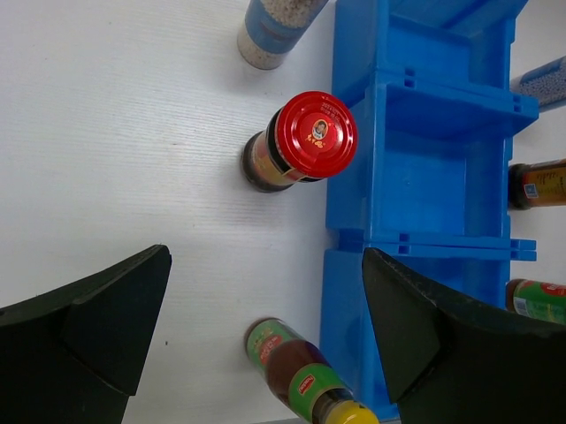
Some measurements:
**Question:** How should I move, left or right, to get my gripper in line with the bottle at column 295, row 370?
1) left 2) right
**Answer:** 2

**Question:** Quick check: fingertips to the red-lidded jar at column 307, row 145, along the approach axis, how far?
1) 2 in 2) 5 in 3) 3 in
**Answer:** 2

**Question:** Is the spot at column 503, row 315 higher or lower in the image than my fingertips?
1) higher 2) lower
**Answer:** 2

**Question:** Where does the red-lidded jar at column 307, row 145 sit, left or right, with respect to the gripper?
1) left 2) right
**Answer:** 2

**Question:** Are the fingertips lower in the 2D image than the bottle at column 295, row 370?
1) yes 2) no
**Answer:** 2

